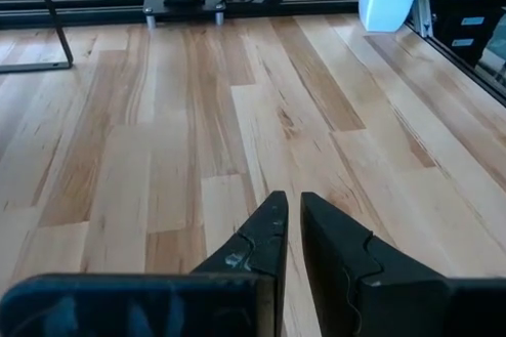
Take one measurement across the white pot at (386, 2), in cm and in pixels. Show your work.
True size ≈ 7.6 cm
Edge pixels: (358, 4), (408, 12)
Size in pixels = √((408 - 358)² + (12 - 4)²) = 51 px
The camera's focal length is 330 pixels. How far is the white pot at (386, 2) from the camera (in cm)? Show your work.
Depth = focal length · true size / size in pixels = 330 · 7.6 / 51 = 49.2 cm
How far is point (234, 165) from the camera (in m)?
0.307
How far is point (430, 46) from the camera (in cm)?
49.6
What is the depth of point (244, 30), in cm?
51.6
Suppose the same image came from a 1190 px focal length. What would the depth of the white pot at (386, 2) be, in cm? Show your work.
Depth = focal length · true size / size in pixels = 1190 · 7.6 / 51 = 177.3 cm
